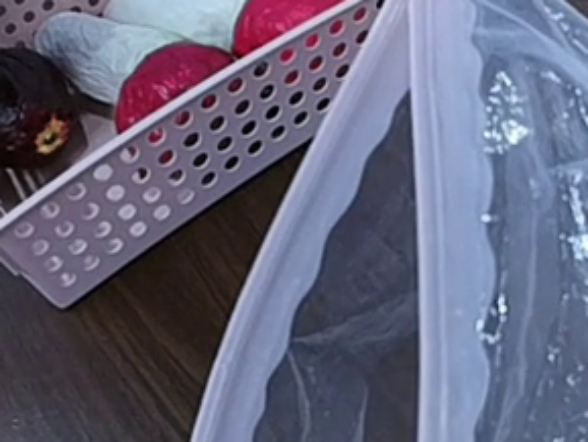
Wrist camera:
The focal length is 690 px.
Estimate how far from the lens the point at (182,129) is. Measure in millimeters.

320 mm

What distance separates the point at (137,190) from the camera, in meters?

0.329 m

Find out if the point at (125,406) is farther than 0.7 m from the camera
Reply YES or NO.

NO

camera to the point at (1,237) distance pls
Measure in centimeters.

29.1 cm

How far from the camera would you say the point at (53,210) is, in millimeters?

305 mm

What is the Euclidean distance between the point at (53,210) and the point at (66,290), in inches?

2.2 in

